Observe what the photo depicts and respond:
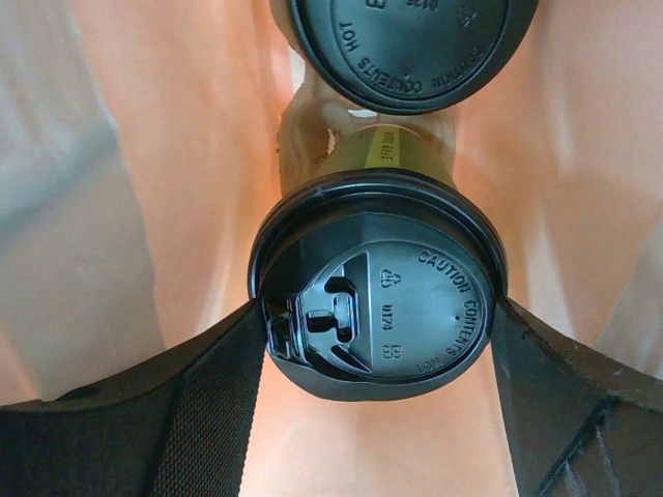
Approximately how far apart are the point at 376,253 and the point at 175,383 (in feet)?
0.223

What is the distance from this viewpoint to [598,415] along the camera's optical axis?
0.069 metres

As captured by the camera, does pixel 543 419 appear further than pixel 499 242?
No

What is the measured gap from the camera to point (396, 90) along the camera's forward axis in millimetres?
152

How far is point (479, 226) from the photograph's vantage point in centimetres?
13.2

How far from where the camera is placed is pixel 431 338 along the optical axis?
0.471ft

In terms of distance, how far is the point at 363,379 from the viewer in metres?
0.156

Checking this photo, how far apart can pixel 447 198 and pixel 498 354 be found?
4.9cm

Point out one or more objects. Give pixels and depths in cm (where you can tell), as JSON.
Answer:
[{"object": "takeout coffee", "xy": [379, 300], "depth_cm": 14.0}, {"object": "orange bag", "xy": [193, 124]}]

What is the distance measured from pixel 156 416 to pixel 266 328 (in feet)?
0.221

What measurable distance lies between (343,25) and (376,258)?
0.076 meters

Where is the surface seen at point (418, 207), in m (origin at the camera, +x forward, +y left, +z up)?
(0.130, -0.026, 0.012)

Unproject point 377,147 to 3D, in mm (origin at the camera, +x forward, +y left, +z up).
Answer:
(166, -17, 38)

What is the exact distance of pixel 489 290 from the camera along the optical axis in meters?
0.131

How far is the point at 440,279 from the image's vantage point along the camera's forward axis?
0.132m

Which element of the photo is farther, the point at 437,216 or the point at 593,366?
the point at 437,216

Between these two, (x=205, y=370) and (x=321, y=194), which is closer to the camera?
(x=205, y=370)

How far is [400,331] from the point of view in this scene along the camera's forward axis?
144 mm
